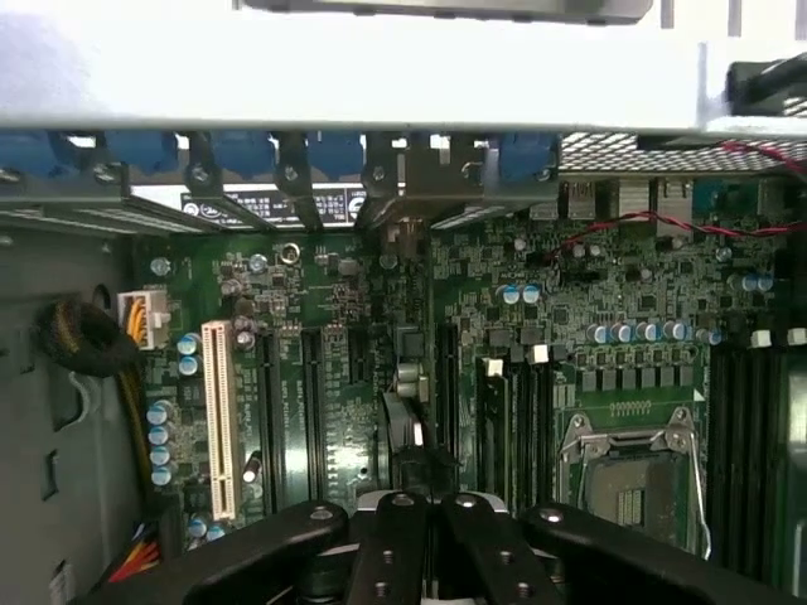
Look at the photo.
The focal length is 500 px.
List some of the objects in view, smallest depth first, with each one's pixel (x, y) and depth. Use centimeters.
blue capacitor: [149, 151]; 10.1 cm
black cable bundle: [80, 337]; 15.8 cm
white PCI slot: [218, 373]; 21.4 cm
blue capacitor: [158, 435]; 21.4 cm
black RAM slot: [269, 380]; 22.5 cm
black RAM slot: [312, 344]; 22.7 cm
black RAM slot: [357, 337]; 22.8 cm
blue capacitor: [531, 294]; 22.9 cm
blue capacitor: [510, 294]; 23.0 cm
black RAM slot: [448, 401]; 23.4 cm
black RAM slot: [493, 411]; 23.8 cm
blue capacitor: [646, 332]; 24.0 cm
green motherboard: [578, 373]; 24.2 cm
blue capacitor: [766, 281]; 24.6 cm
black RAM slot: [758, 377]; 25.1 cm
black RAM slot: [739, 396]; 25.2 cm
black RAM slot: [719, 445]; 25.6 cm
black RAM slot: [772, 431]; 25.9 cm

